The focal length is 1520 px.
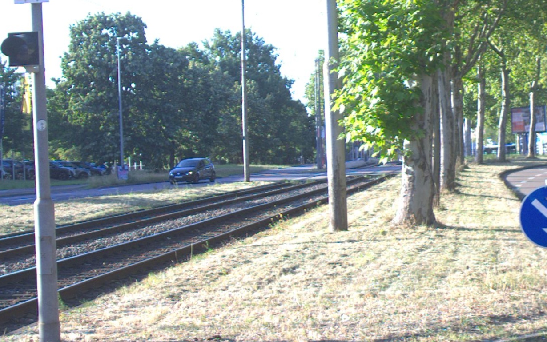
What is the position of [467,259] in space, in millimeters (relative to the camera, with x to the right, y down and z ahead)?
(2440, 1102, 19092)

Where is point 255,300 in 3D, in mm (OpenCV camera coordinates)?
(-181, 1299, 15349)

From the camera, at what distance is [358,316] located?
43.6ft

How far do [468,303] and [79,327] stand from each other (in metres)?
3.52

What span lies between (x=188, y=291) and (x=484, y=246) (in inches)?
237

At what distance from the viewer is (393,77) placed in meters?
24.8

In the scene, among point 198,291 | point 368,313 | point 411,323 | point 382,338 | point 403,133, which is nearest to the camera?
point 382,338

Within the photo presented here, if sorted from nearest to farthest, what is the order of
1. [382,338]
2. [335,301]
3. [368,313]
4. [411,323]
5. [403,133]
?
[382,338] → [411,323] → [368,313] → [335,301] → [403,133]

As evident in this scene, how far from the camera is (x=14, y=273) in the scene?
2316cm

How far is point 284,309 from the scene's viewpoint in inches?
559

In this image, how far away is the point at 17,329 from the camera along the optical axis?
15096 millimetres

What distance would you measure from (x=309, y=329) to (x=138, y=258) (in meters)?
13.7

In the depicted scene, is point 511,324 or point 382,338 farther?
point 511,324

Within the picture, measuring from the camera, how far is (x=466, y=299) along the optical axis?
14437 millimetres

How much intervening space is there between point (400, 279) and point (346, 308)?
326 cm

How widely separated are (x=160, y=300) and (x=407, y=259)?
4456mm

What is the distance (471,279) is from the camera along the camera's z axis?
16997mm

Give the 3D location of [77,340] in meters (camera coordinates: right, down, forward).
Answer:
(-1.60, 1.38, 12.50)

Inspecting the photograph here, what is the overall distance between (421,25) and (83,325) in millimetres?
12334

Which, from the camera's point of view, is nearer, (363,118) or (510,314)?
(510,314)

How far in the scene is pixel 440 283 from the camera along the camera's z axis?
16817mm

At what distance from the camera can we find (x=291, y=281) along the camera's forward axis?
1747 centimetres
